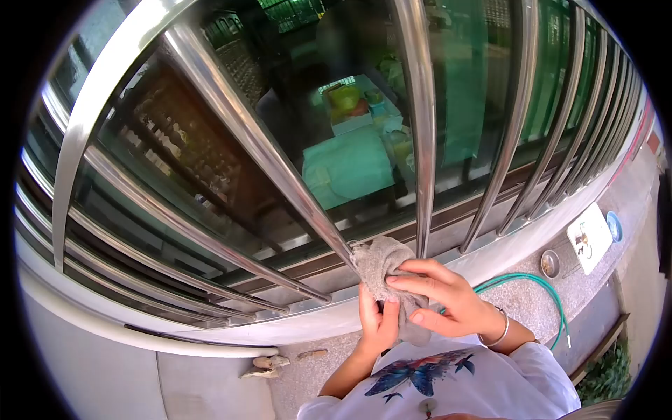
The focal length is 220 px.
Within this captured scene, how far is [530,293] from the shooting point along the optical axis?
1.091m

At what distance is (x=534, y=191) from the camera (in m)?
0.493

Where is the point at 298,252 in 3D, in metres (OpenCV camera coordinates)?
(-0.147, 0.093, 0.664)

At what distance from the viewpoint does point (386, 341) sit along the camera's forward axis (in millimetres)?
265

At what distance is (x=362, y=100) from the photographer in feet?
6.081

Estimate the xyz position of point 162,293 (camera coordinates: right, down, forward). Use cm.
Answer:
(-69.0, 26.6, 56.3)

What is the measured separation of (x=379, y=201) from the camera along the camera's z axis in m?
0.629

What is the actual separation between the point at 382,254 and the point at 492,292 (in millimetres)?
1474

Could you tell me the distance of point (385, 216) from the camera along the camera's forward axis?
632 millimetres

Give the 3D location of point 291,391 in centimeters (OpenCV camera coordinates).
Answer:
(-42.9, 135.6, 130.7)

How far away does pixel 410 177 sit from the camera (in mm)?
1016

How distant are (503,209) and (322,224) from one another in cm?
61.2

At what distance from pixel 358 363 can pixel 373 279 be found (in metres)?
0.170

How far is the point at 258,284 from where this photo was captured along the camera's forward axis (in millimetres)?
626

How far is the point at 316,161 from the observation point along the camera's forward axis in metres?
1.184
